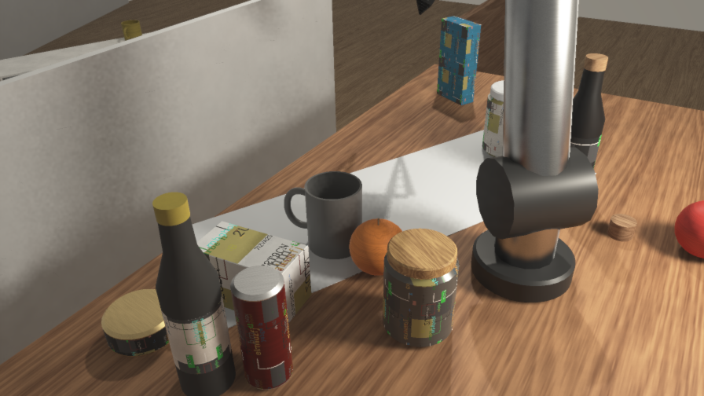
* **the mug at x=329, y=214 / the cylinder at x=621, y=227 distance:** 16.6 inches.
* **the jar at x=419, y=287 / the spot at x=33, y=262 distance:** 29.8 inches.
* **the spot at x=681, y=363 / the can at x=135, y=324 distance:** 24.3 inches.
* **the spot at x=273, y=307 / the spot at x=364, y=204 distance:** 15.5 inches.
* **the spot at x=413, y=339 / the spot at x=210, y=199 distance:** 33.5 inches.
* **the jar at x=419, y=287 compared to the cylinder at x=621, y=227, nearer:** The jar.
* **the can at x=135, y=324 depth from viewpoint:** 25.9 inches.
